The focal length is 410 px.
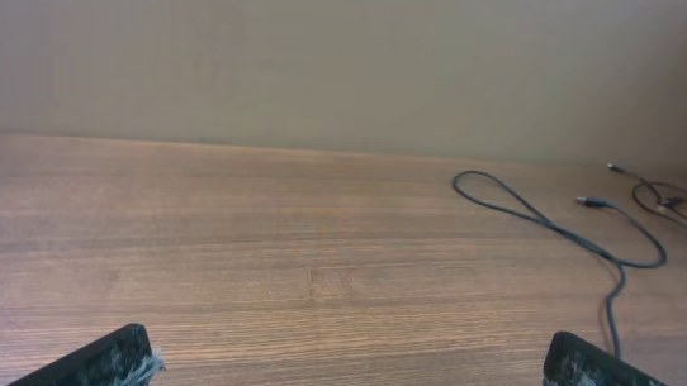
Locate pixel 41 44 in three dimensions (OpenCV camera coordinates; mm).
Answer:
(-368, -180, 511)

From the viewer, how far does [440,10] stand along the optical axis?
0.576 meters

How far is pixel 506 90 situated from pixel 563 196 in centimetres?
18.9

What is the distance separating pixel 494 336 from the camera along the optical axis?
34.1cm

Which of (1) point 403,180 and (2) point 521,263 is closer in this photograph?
(2) point 521,263

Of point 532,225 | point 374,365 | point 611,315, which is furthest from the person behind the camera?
point 532,225

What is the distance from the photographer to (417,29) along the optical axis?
1.915 feet

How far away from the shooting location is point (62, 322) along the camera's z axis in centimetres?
29.8

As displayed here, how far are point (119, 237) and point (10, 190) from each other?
0.483 feet

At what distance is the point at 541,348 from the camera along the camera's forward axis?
0.335 meters

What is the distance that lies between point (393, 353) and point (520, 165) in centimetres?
49.6

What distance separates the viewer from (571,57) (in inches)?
25.25

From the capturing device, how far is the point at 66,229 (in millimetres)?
388

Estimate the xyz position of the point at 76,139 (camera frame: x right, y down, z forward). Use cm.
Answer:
(-35.2, -7.0, 55.0)

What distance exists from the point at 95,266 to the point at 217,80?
30.9cm

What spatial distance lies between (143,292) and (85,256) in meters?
0.074

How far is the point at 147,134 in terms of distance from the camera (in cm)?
58.7

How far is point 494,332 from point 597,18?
54.0cm

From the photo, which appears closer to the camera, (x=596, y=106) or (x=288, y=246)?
(x=288, y=246)

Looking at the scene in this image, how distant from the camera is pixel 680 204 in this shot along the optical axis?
0.645 m

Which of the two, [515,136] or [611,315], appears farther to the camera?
[515,136]

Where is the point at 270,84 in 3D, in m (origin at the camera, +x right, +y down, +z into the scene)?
(-0.102, -0.153, 0.584)

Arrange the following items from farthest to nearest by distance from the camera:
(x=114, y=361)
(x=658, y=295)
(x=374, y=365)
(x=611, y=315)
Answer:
(x=658, y=295), (x=611, y=315), (x=374, y=365), (x=114, y=361)
